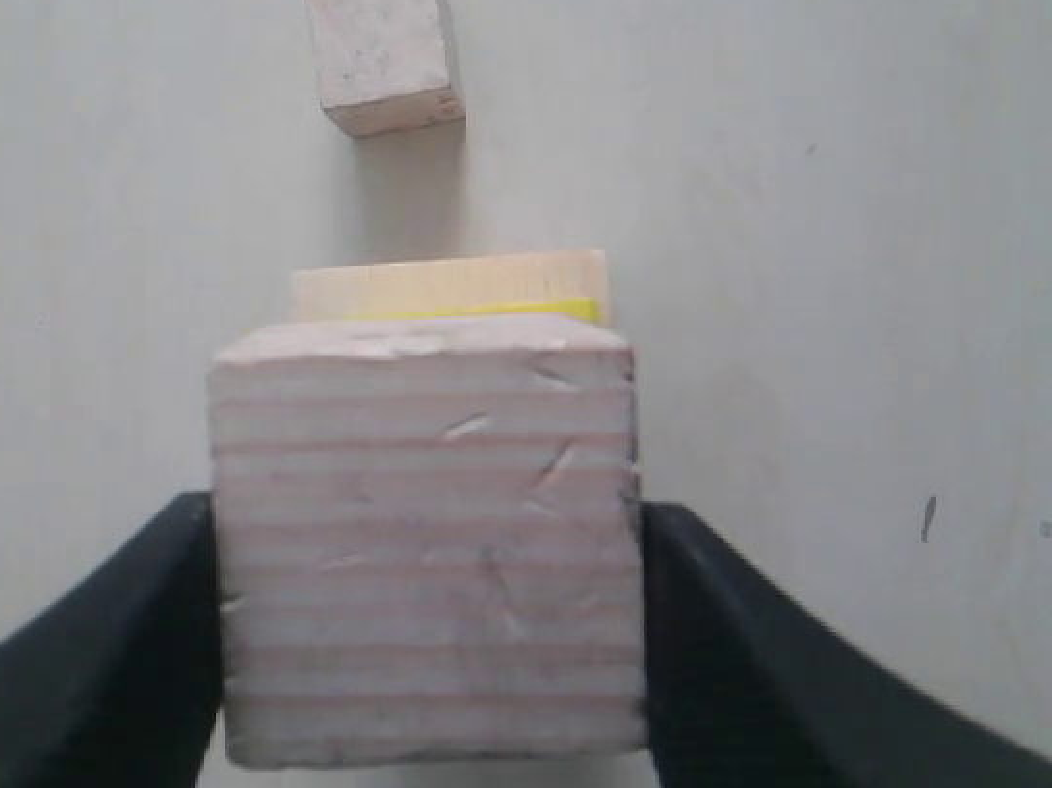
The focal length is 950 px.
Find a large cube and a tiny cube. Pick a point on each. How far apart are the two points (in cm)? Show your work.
Large cube: at (424, 478), depth: about 10.8 cm
Tiny cube: at (382, 39), depth: about 27.6 cm
Gap in the image plane: about 10.0 cm
Depth gap = 27.6 - 10.8 = 16.8 cm
Straight-line distance = sqrt(gap in the image plane^2 + depth gap^2) = sqrt(10.0^2 + 16.8^2) = 19.6 cm
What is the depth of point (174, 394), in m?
0.32
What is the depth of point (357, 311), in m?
0.23
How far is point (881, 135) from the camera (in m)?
0.29
